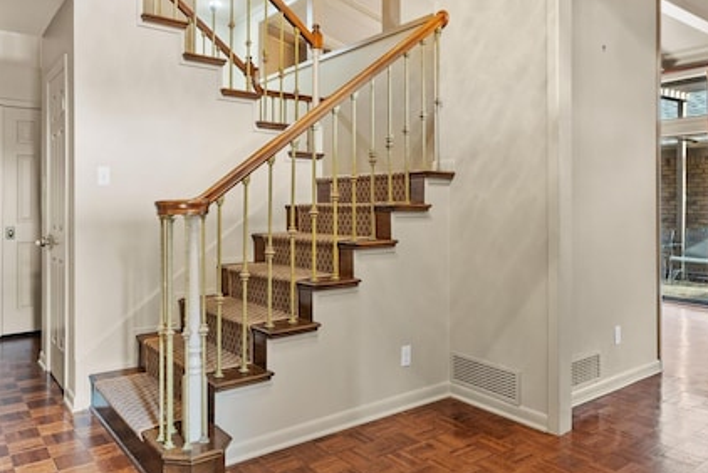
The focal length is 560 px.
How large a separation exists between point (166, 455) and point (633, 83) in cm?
355

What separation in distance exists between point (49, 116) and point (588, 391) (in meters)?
3.88

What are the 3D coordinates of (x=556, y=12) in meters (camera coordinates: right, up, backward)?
(1.01, 1.12, -2.81)

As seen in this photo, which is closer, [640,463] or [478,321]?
[640,463]

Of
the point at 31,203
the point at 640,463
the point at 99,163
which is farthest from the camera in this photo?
the point at 31,203

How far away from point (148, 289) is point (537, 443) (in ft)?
7.78

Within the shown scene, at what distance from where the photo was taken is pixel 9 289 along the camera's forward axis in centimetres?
489

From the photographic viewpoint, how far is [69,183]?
127 inches

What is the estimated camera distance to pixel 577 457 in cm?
263

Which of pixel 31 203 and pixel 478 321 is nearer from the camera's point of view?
pixel 478 321

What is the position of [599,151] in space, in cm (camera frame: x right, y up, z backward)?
(153, 53, -353)

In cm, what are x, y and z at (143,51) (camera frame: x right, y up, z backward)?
(-128, 112, -337)

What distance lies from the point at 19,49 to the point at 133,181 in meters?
2.51

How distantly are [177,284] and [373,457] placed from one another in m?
1.73

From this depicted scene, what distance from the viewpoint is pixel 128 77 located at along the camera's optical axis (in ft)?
10.9

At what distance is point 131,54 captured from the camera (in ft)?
10.9

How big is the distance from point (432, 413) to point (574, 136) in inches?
71.1

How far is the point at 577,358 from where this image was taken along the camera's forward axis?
337 cm

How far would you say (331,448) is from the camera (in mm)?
2692

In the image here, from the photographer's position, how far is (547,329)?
9.53 feet

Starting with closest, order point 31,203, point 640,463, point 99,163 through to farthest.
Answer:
point 640,463 → point 99,163 → point 31,203

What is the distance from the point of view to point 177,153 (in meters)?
3.52
